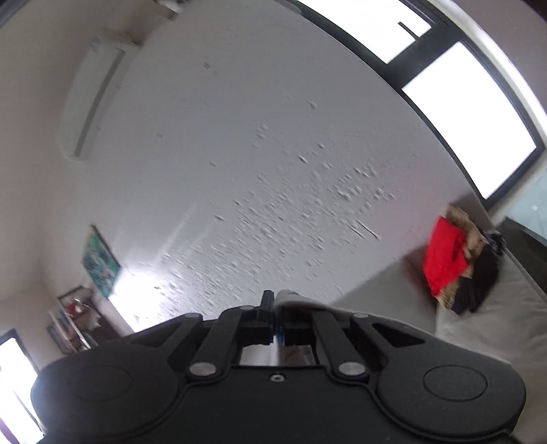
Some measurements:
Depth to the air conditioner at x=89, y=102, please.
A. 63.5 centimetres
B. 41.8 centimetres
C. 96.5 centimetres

C.

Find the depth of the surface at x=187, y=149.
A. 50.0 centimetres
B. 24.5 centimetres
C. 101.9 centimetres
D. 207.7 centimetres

C.

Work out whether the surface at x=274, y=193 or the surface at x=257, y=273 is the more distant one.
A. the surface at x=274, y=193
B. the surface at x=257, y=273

B.

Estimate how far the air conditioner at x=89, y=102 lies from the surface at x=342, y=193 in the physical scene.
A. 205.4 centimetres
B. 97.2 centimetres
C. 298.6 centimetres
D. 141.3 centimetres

D.

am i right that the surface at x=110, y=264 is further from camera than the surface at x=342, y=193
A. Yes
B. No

A.

